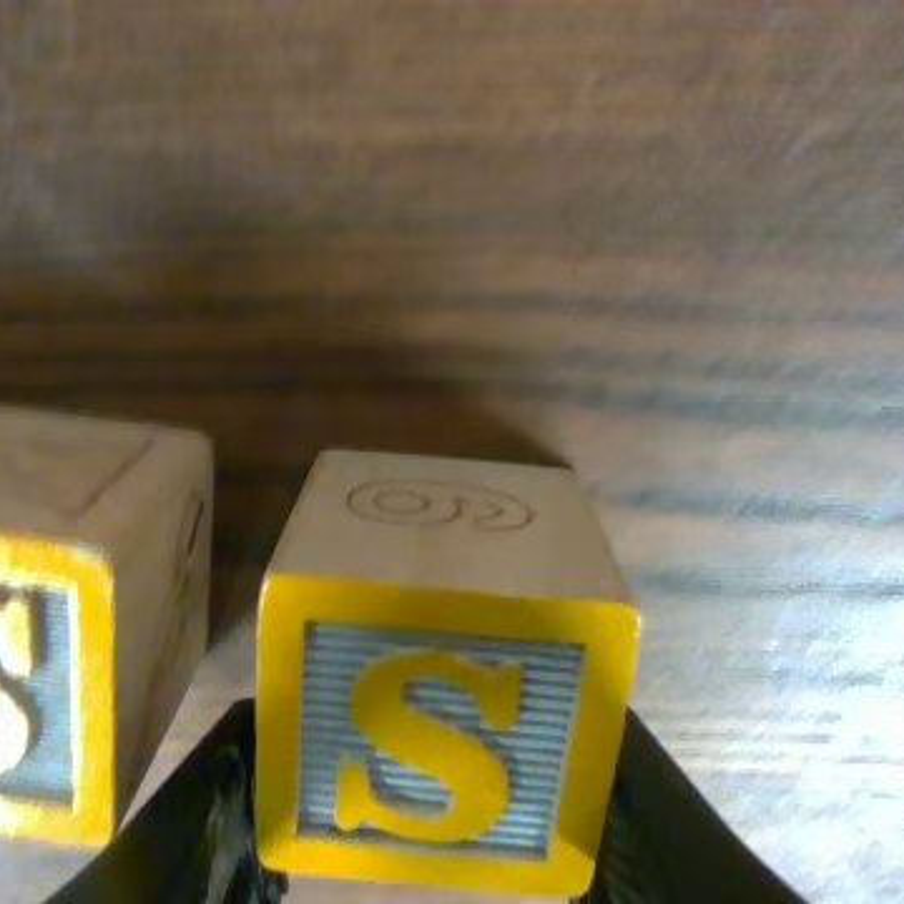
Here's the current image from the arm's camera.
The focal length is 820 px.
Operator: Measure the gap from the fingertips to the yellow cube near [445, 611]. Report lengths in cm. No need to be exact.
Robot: 4 centimeters
